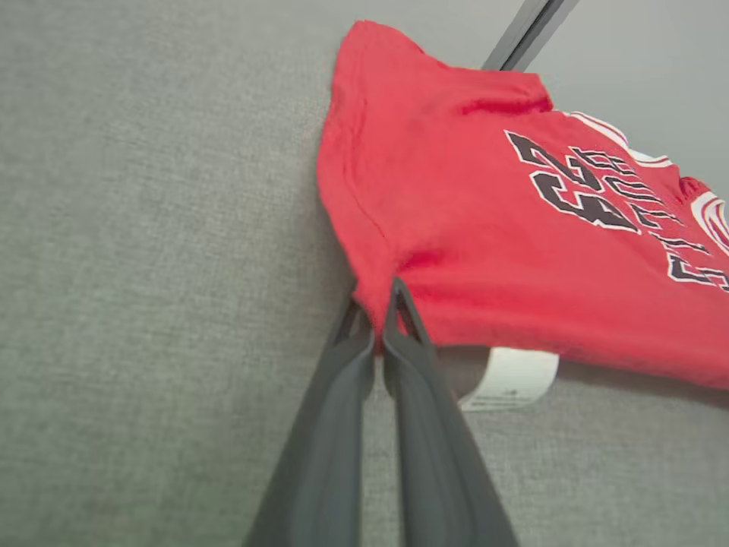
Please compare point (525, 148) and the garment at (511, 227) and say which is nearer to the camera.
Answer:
garment at (511, 227)
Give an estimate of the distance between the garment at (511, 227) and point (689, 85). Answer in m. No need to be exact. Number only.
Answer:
0.64
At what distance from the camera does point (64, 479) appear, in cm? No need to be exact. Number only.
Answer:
10
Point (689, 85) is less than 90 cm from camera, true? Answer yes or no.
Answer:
yes
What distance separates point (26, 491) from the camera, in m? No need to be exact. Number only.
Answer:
0.09
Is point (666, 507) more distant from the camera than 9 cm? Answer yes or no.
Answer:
yes
